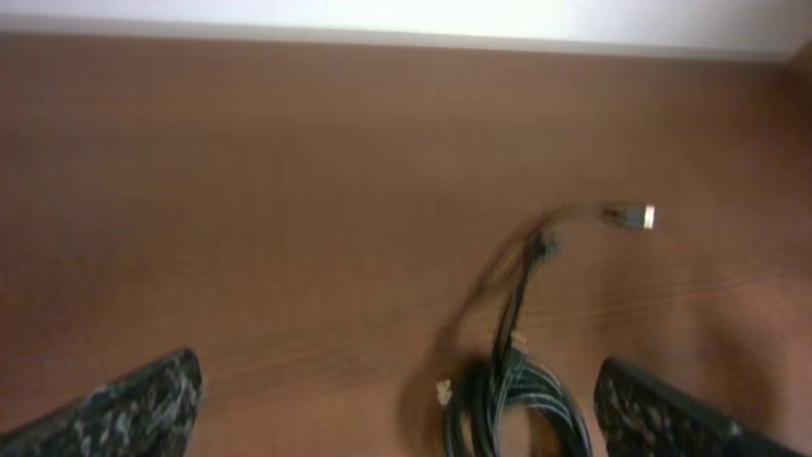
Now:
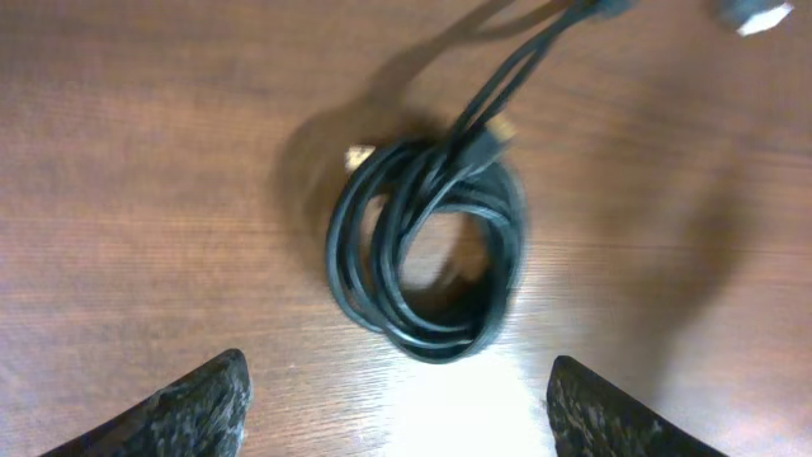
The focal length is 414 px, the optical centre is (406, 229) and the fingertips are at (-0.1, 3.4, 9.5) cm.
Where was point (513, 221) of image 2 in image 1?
[560, 397]
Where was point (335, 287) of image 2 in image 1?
out of view
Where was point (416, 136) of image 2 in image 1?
[473, 362]
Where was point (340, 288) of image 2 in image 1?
out of view
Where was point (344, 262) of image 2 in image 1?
out of view
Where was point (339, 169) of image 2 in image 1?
[435, 403]
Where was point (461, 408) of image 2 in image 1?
out of view
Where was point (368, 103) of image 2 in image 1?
[437, 351]
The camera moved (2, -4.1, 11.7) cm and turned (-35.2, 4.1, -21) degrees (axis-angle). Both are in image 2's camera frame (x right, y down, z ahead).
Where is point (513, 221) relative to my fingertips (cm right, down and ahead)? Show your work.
Match in image 1: (560, 397)
Lens distortion: too large to triangulate
Depth by eye ≈ 21.7 cm
Right of the camera = (x - centre x) · depth / focal length = (513 - 406) · 21.7 / 414 = 5.6 cm
Down from the camera = (y - centre y) · depth / focal length = (221 - 229) · 21.7 / 414 = -0.4 cm
Offset = (right, down, depth) - fingertips = (5.6, -0.4, 21.7) - (-0.1, 3.4, 9.5) = (5.7, -3.8, 12.2) cm
Between the fingers? no
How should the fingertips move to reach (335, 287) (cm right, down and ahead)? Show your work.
Match in image 1: out of view, so can't triangulate
Depth by eye ≈ 20.1 cm
Right of the camera = (x - centre x) · depth / focal length = (335 - 406) · 20.1 / 414 = -3.4 cm
Down from the camera = (y - centre y) · depth / focal length = (287 - 229) · 20.1 / 414 = 2.8 cm
Offset = (right, down, depth) - fingertips = (-3.4, 2.8, 20.1) - (-0.1, 3.4, 9.5) = (-3.3, -0.6, 10.6) cm
Between the fingers? no
